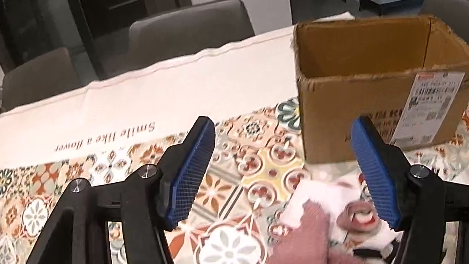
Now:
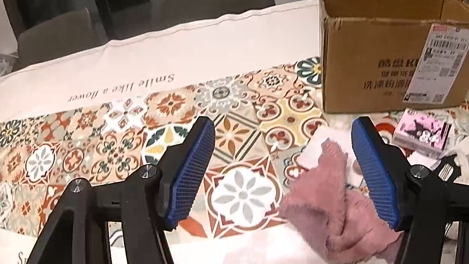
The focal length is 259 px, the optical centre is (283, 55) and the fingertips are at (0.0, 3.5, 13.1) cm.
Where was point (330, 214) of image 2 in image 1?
out of view
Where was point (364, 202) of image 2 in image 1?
[347, 261]
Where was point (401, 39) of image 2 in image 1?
[383, 93]
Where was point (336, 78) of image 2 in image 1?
[314, 136]
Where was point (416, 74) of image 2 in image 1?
[400, 122]
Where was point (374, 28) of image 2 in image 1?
[353, 86]
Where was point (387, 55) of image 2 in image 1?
[368, 109]
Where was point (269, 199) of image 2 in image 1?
[254, 258]
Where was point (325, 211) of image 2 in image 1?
out of view
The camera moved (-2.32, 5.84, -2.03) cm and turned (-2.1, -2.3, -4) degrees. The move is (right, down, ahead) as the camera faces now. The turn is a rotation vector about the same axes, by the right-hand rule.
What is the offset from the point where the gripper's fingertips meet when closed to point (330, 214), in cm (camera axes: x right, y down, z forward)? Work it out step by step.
In image 1: out of view, so can't triangulate
Estimated depth ≈ 20.8 cm
Right of the camera ≈ 4.5 cm
Down from the camera ≈ 14.9 cm
From the fingertips = (right, down, depth) − fingertips = (4.5, 14.9, 20.8) − (0.0, 3.5, 13.1) = (4.5, 11.4, 7.7) cm
Would the fingertips close on that exact spot? no
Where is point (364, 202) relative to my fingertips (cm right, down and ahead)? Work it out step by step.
In image 1: (347, 261)
Lens distortion: too large to triangulate
Estimated depth ≈ 22.5 cm
Right of the camera ≈ 8.3 cm
Down from the camera ≈ 15.1 cm
From the fingertips = (right, down, depth) − fingertips = (8.3, 15.1, 22.5) − (0.0, 3.5, 13.1) = (8.3, 11.6, 9.4) cm
Would the fingertips close on that exact spot? no
